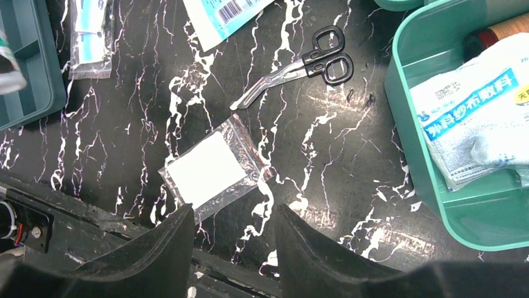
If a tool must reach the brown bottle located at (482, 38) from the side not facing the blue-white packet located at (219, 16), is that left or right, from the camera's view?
right
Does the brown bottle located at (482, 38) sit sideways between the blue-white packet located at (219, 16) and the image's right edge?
yes
